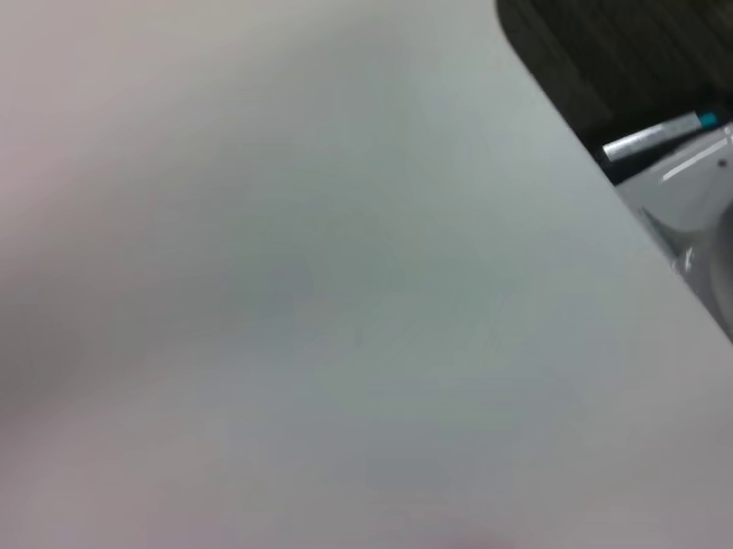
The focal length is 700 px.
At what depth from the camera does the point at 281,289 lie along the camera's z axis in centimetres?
25.3

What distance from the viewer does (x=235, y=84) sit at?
282 mm

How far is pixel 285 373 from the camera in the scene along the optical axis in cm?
24.3

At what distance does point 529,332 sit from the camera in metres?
0.241

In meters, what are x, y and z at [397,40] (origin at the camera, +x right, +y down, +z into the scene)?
(0.016, -0.096, 0.282)

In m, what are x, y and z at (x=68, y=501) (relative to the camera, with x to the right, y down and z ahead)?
(-0.097, 0.075, 0.236)

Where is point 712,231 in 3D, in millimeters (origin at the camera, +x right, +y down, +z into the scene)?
(372, -50, 743)

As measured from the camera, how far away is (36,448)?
9.54 inches

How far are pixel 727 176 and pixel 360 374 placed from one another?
27.11 inches

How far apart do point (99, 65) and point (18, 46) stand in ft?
0.124

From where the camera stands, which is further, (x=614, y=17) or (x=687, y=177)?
(x=614, y=17)

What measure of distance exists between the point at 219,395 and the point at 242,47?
0.142 metres

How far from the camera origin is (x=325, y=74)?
280 millimetres

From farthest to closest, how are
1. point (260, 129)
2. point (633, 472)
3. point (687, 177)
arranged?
point (687, 177) → point (260, 129) → point (633, 472)

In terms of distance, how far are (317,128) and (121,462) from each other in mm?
141

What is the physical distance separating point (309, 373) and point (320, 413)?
0.047ft

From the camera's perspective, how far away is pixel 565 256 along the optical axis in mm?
248

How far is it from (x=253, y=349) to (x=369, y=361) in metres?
0.041

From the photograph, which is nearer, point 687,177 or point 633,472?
point 633,472

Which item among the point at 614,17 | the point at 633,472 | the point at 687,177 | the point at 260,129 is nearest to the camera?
the point at 633,472

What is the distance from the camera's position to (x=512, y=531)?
222 mm

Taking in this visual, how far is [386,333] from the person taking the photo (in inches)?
9.64

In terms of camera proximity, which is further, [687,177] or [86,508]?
[687,177]
